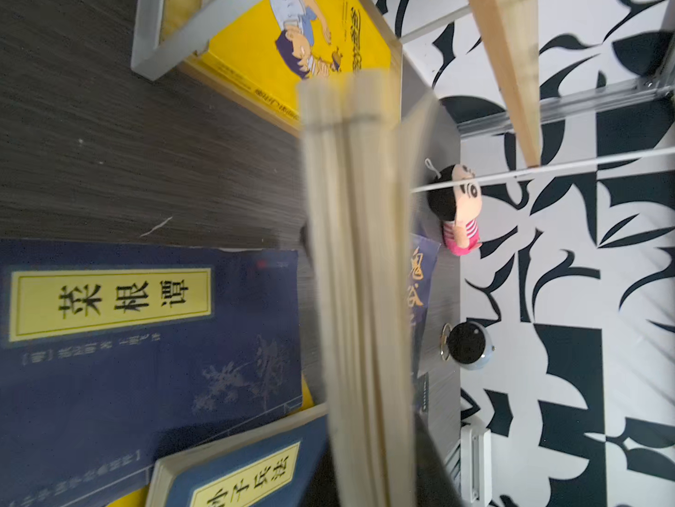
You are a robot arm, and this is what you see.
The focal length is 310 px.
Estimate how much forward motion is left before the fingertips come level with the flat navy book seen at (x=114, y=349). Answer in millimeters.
~72 mm

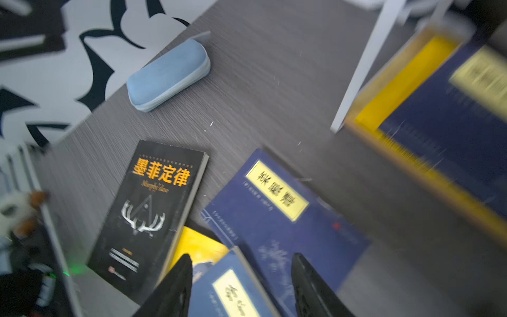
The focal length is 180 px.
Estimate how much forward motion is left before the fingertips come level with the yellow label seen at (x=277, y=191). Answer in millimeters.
~147 mm

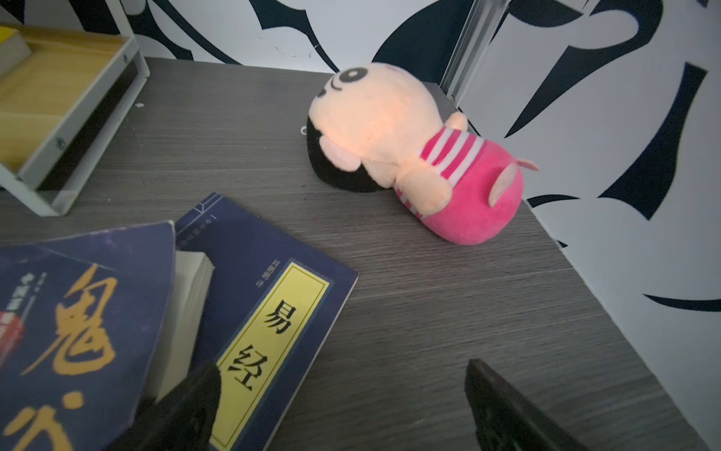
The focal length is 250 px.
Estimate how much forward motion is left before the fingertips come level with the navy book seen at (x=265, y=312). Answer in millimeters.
~51 mm

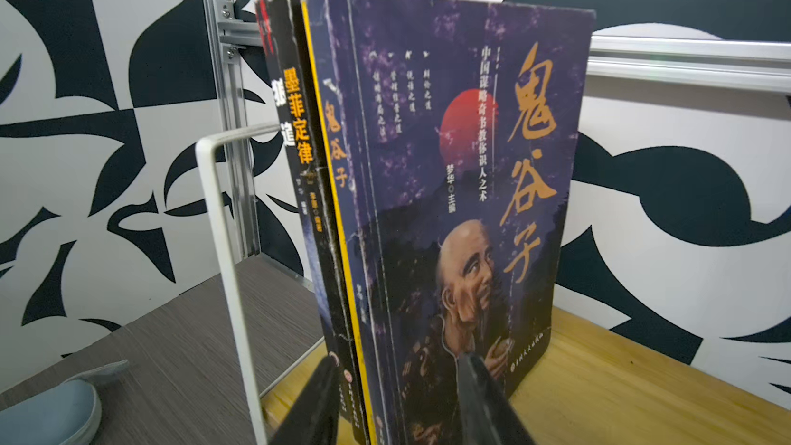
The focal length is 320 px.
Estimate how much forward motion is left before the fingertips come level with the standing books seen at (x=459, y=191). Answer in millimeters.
~70 mm

